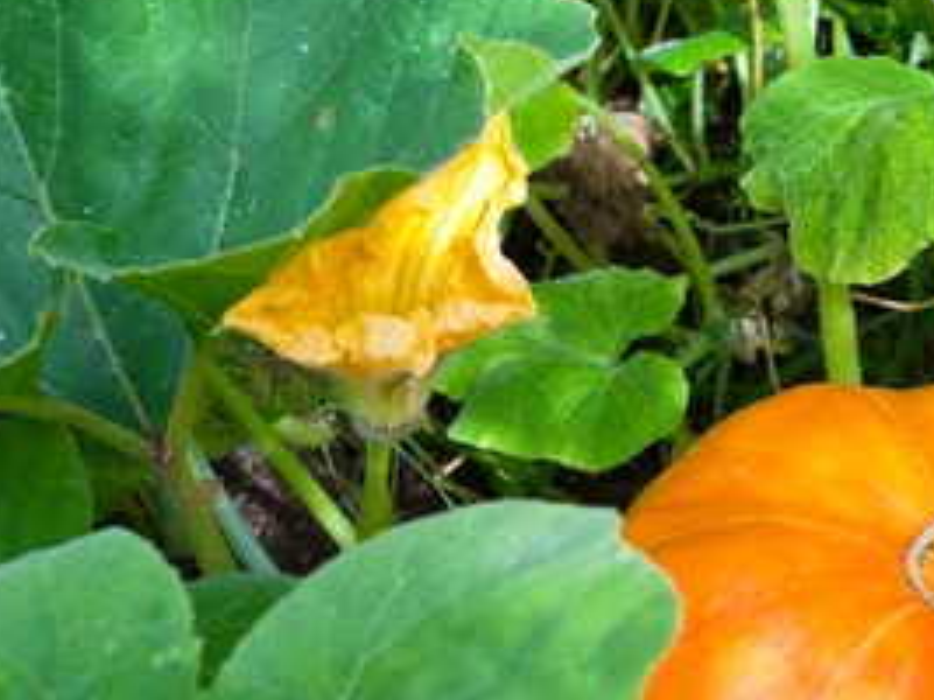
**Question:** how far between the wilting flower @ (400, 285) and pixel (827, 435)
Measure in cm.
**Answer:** They're about 20.5 cm apart.

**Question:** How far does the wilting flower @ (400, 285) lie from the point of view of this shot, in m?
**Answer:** The depth is 1.010 m.

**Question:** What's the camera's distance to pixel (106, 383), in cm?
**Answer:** The camera is 113.3 cm from pixel (106, 383).

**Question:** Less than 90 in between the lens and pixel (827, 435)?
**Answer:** Yes

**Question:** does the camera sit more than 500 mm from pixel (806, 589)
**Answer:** Yes

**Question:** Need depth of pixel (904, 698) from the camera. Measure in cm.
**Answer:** It's 106.3 cm away.

